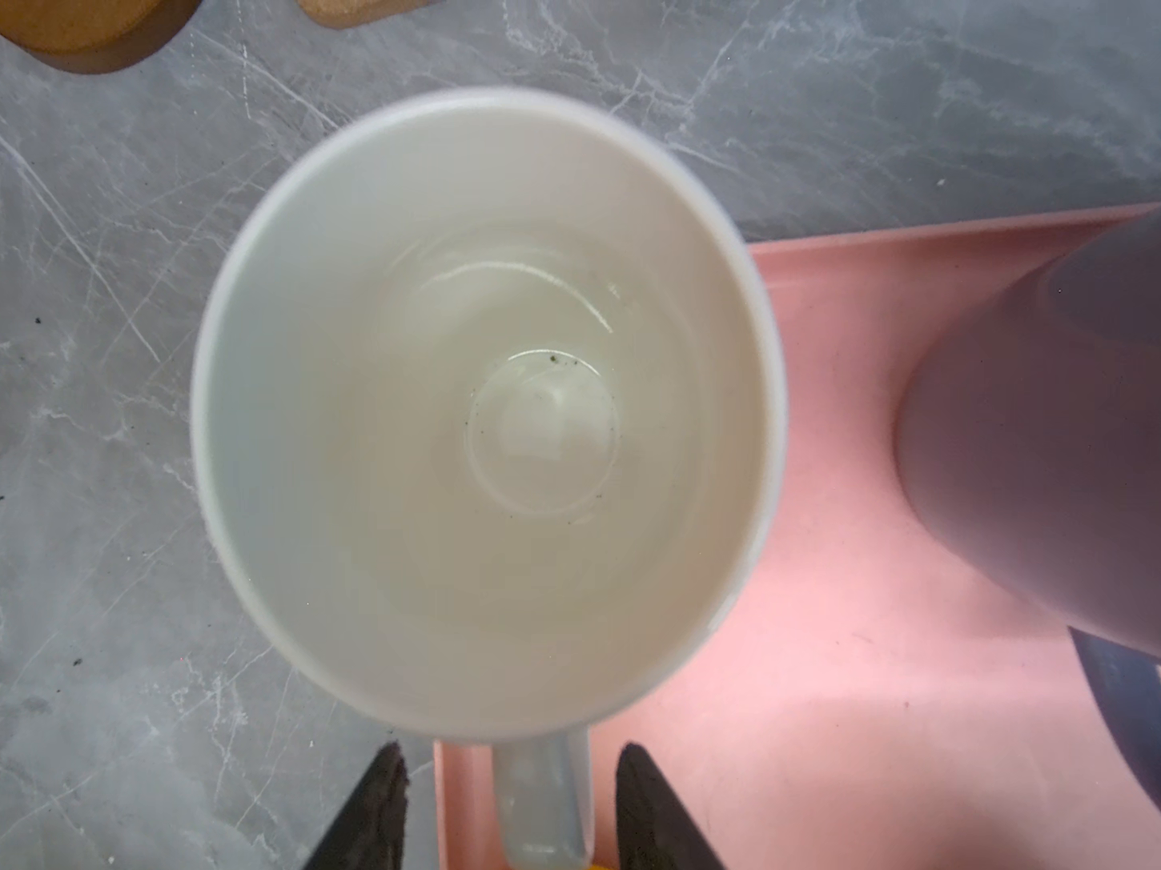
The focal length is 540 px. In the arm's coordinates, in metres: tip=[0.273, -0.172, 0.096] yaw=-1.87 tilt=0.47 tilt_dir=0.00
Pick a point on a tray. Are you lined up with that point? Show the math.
Tray: pixel (875, 738)
Spot straight below the gripper: (506, 782)
Offset right in the image: about 0.100 m
Offset up in the image: about -0.025 m, after correcting for the viewing angle (in raw pixels, the point is above the landing spot)
Image right, in the arm's axes = (cos(yaw), sin(yaw)) = (cos(-1.87), sin(-1.87)) = (-0.295, -0.956)
Image up, in the arm's axes = (-sin(yaw), cos(yaw)) = (0.956, -0.295)
Move = offset right * image right + offset up * image up = 0.100 * (-0.295, -0.956) + (-0.025) * (0.956, -0.295) = (-0.053, -0.088) m
New position = tip + move = (0.273, -0.172) + (-0.053, -0.088) = (0.220, -0.260) m
Length of the move = sqrt((-0.053)^2 + (-0.088)^2) = 0.103 m
Lined up (within 0.02 m)? 0.103 >= 0.02, so no
